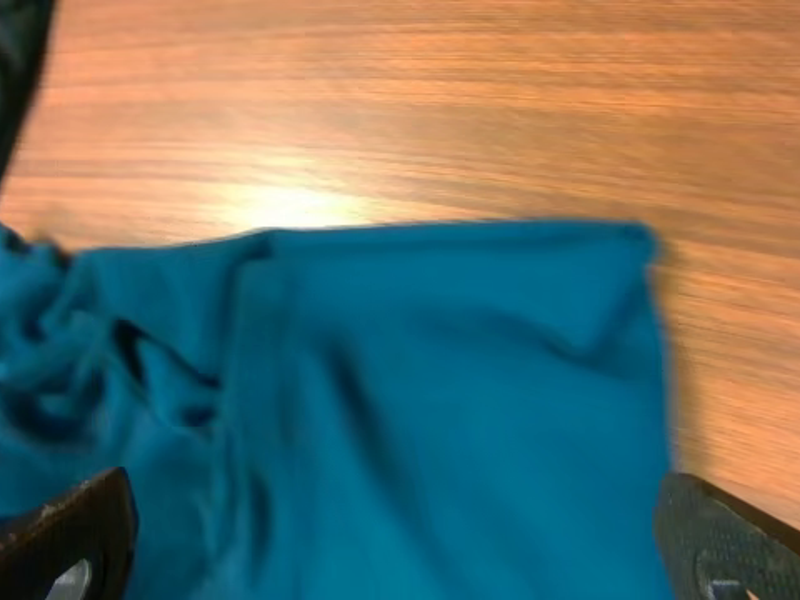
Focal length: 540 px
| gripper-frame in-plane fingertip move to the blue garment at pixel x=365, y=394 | left by 2 cm, then down by 8 cm |
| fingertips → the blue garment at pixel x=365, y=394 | 16 cm |
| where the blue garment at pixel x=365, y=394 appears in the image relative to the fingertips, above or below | above |
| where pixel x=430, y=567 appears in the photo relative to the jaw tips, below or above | below |
